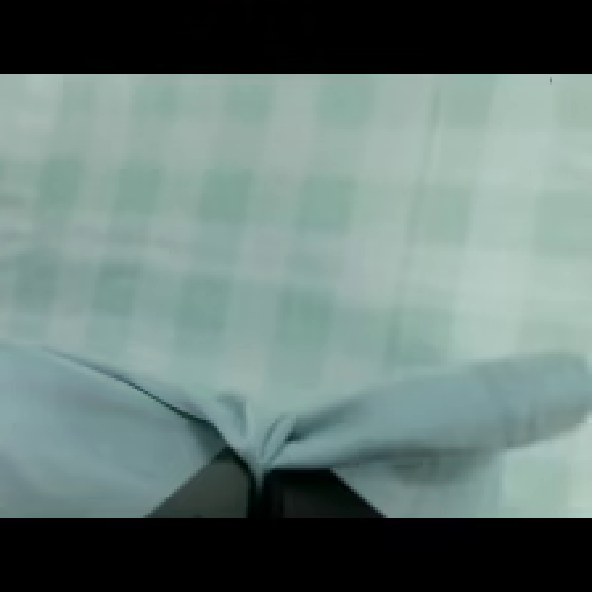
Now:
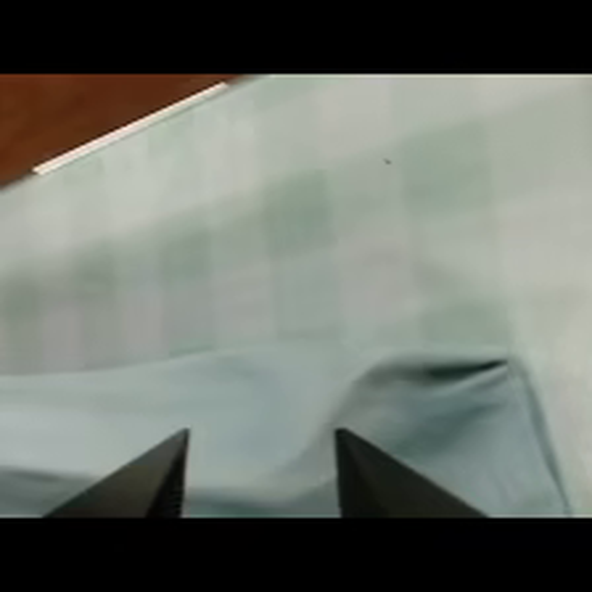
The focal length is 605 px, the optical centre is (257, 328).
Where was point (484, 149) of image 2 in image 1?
out of view
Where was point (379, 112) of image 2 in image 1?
out of view
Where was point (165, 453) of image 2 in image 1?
on the gripper
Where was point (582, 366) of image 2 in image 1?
out of view
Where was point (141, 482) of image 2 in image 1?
on the gripper
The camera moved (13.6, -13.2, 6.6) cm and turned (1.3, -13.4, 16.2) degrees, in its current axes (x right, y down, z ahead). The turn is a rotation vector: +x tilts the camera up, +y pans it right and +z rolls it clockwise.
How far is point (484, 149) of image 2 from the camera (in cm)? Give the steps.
Match in image 1: out of view, so can't triangulate
Depth ≈ 26.8 cm
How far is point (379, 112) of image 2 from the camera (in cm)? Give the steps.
Match in image 1: out of view, so can't triangulate
Depth ≈ 29.6 cm
